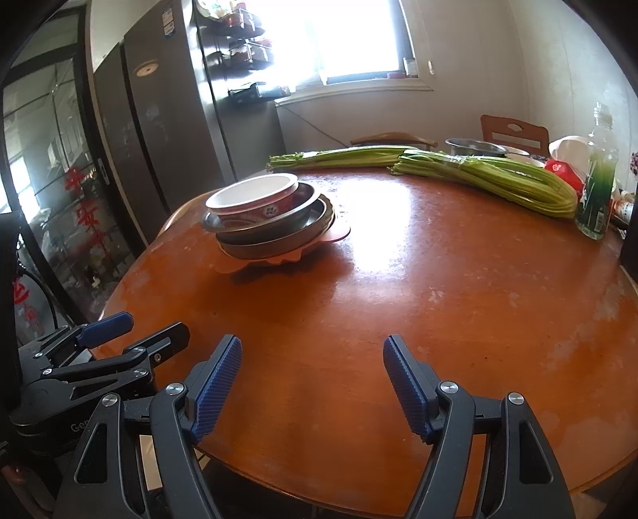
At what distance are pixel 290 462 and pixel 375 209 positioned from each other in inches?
13.50

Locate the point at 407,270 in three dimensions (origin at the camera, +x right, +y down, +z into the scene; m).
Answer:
(0.094, -0.002, 0.240)

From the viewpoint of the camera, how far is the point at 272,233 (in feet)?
0.774

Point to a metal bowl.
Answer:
(475, 148)

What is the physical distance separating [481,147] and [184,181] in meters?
1.180

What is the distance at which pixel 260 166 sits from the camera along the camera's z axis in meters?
1.171

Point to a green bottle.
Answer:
(596,188)

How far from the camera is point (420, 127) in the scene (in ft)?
3.646

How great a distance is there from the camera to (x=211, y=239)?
38.4 cm

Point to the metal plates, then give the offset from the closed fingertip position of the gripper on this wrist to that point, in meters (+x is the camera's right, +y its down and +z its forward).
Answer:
(275, 236), offset (-0.040, -0.073, 0.109)

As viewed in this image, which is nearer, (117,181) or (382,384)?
(382,384)

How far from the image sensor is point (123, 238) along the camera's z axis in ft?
4.624

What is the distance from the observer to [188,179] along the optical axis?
98.2cm

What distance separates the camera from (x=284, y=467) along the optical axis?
11.6 cm

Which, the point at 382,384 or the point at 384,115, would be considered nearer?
the point at 382,384

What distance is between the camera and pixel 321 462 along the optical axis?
116 millimetres

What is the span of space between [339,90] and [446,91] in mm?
608

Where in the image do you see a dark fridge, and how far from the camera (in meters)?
(160, 128), 0.836 meters

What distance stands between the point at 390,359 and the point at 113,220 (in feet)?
6.408

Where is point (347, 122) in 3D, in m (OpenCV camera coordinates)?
(0.185, -0.869, 1.222)

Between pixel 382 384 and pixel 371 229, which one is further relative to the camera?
pixel 371 229

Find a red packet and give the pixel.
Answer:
(562, 172)
